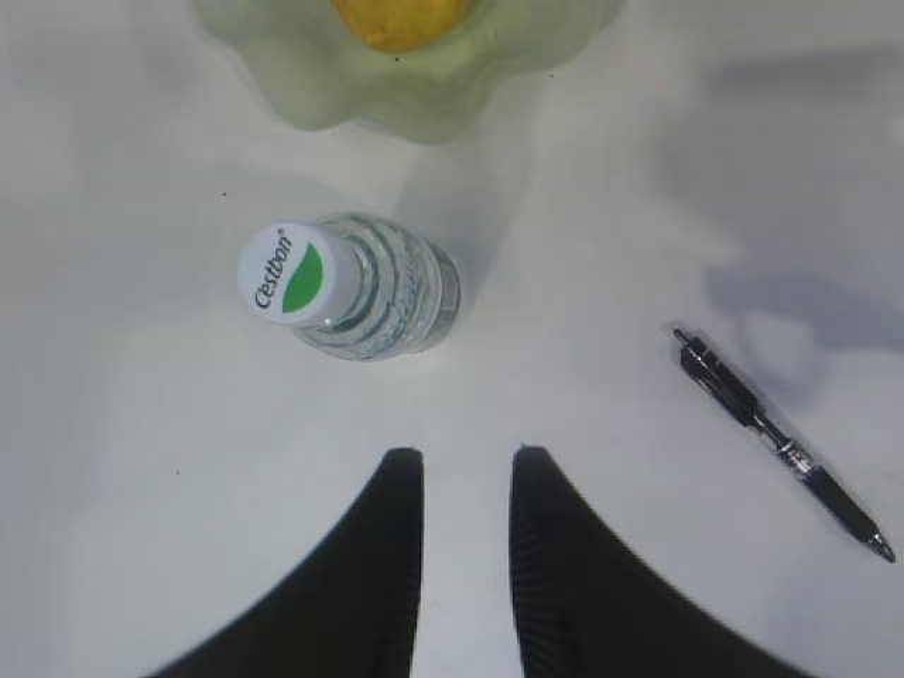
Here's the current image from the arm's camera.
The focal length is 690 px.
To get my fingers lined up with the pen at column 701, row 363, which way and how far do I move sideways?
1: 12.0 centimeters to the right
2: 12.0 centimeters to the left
1: 12.0 centimeters to the right
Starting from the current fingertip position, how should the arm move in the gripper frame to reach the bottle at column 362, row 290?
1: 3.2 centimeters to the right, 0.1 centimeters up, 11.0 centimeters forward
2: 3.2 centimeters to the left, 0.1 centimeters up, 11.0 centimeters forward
2: 3.2 centimeters to the left, 0.1 centimeters up, 11.0 centimeters forward
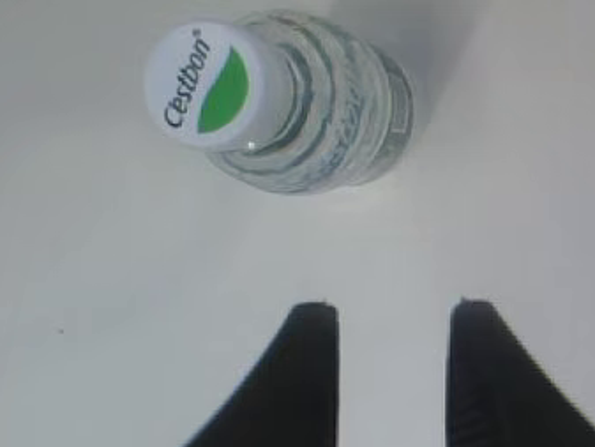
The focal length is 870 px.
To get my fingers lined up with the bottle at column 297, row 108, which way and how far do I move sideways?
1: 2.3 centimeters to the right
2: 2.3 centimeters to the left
2: 2.3 centimeters to the left
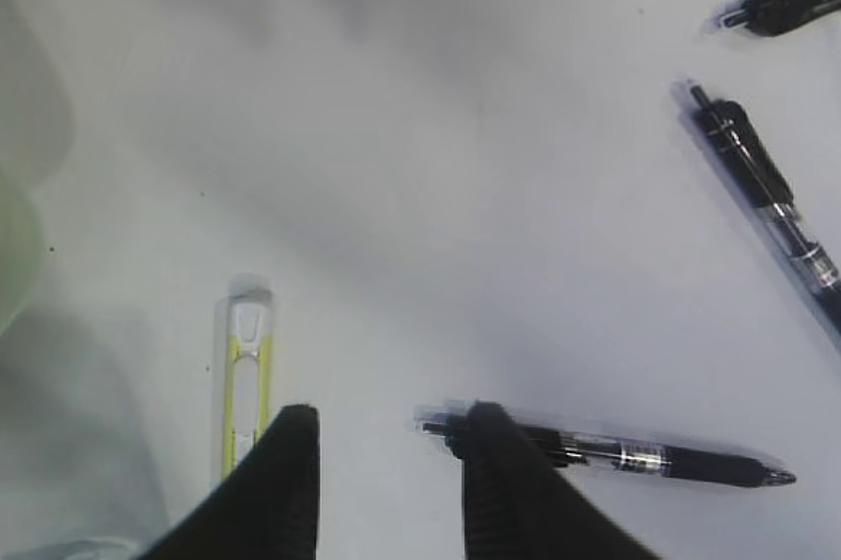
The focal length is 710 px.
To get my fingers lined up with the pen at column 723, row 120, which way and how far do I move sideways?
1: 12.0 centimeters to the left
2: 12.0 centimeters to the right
2: 12.0 centimeters to the right
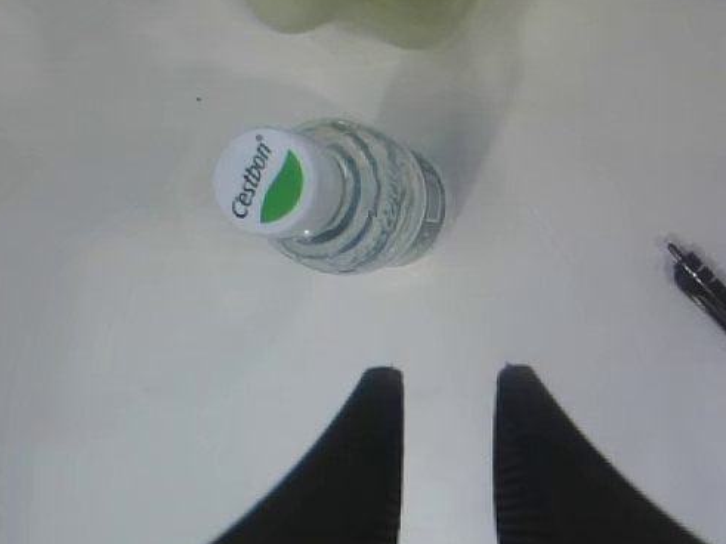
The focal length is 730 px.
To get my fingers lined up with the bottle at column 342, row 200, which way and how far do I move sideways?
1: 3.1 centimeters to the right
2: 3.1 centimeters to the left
2: 3.1 centimeters to the left
